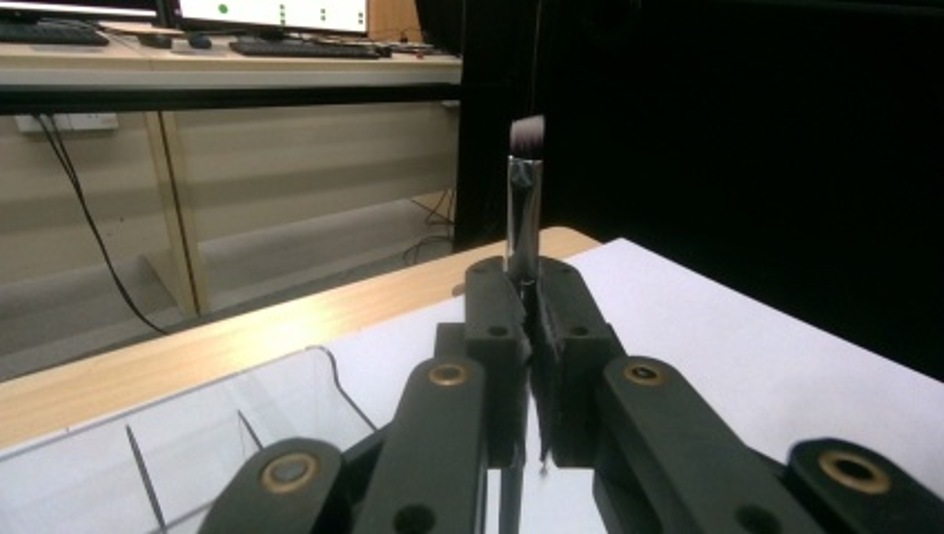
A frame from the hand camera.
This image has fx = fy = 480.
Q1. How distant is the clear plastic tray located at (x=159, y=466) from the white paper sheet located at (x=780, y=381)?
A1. My estimate is 45.8 centimetres.

